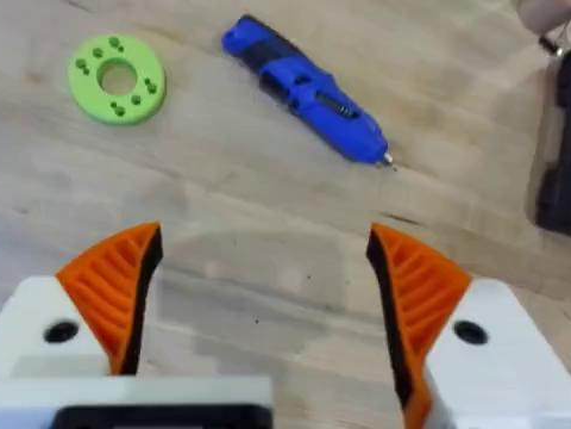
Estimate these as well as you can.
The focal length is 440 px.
Depth estimate for the spot at pixel (137,137), please. Round it. Answer: 45 cm
Given the spot at pixel (491,24) and the spot at pixel (300,166), return the one farther from the camera. Answer: The spot at pixel (491,24)
Tell me how far it is between the spot at pixel (221,100) and the spot at pixel (491,24). Round it. Answer: 37 cm
How much more distant from the viewpoint is the spot at pixel (485,89) than the spot at pixel (184,97)? Round it. Answer: 10 cm
In this picture, how far from the camera is the spot at pixel (413,144)? Round it. Answer: 53 cm
Please report the distance between the lens and the spot at pixel (221,100). Round it. Answer: 47 cm
